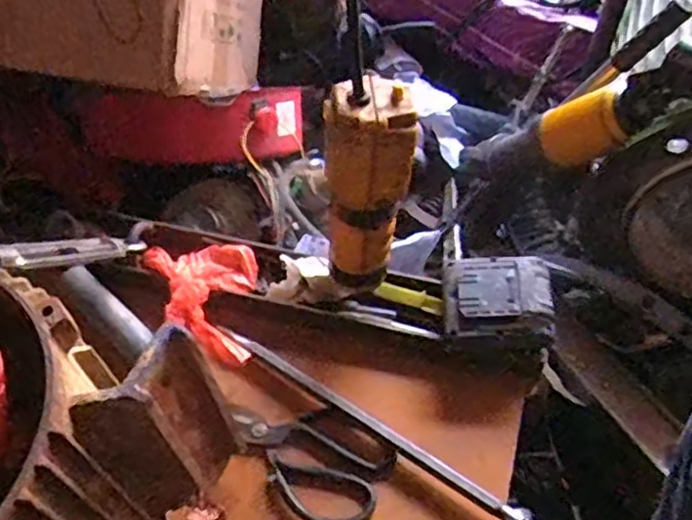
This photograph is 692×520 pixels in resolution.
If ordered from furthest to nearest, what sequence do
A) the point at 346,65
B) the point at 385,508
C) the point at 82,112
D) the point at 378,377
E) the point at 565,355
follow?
the point at 346,65
the point at 82,112
the point at 565,355
the point at 378,377
the point at 385,508

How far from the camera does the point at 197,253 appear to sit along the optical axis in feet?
2.308

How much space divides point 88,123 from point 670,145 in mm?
627

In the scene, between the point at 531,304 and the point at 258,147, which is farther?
the point at 258,147

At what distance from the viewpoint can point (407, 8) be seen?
0.986m

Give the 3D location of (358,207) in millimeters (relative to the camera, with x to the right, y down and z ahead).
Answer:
(10, -39, 524)

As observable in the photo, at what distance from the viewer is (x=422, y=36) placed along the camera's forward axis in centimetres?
99.6

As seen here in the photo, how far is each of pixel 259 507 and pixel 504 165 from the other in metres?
0.511

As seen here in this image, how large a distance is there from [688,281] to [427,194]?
351 mm

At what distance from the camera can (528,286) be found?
0.599 metres

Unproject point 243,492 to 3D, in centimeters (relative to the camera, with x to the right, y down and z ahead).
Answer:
(-8.6, 19.4, 58.4)

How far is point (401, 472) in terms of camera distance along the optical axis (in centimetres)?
57.4

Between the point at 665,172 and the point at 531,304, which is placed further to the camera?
the point at 665,172

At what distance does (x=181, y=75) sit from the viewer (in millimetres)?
674

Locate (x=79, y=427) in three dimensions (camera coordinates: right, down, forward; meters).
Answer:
(-0.158, 0.099, 0.416)

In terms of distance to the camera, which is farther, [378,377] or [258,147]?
[258,147]

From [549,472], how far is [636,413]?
0.120 m

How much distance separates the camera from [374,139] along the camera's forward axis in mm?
482

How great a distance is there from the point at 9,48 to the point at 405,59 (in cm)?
52.7

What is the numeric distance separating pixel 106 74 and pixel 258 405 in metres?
0.343

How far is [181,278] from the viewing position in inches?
26.45

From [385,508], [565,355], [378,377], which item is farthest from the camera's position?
[565,355]

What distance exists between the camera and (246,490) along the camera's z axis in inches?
22.96
